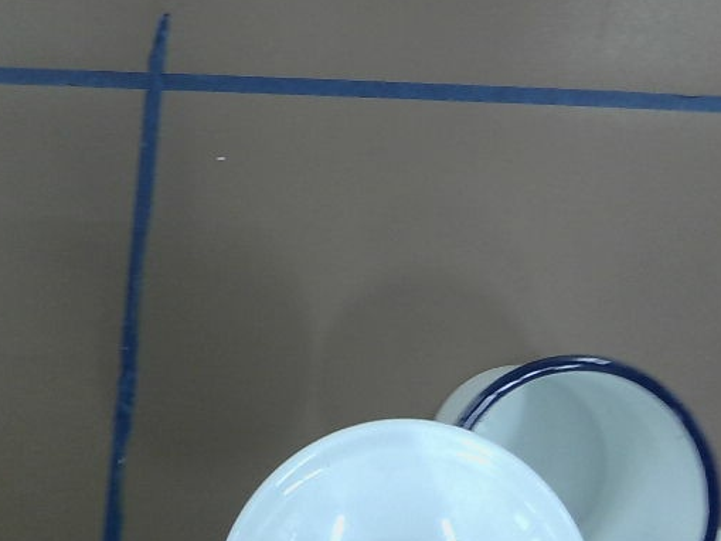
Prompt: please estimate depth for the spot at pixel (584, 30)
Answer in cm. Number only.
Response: 37.4

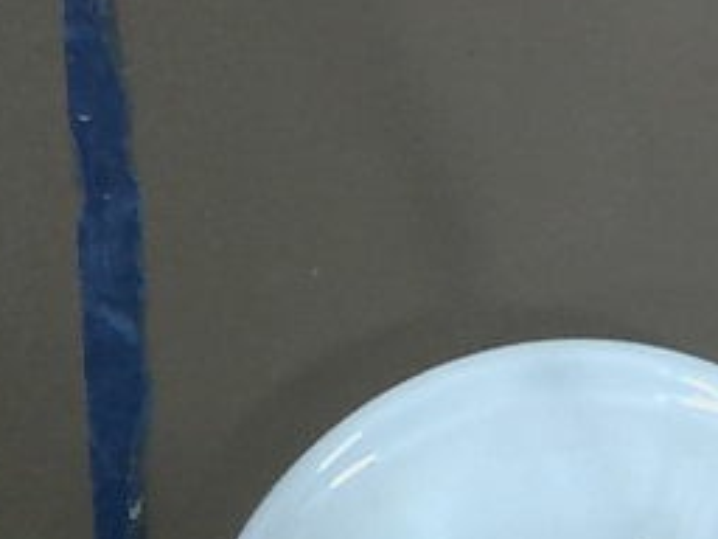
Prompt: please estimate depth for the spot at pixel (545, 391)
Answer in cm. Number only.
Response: 17.5

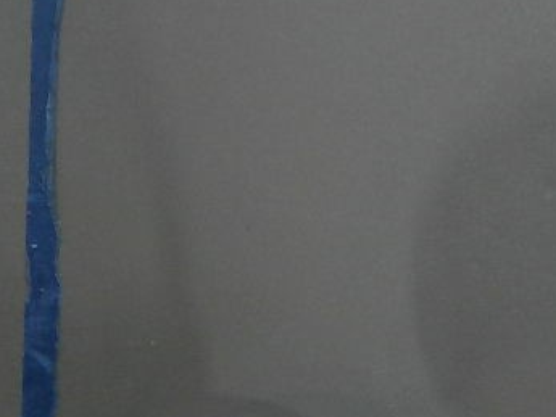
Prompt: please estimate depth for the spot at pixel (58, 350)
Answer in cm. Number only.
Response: 19.9

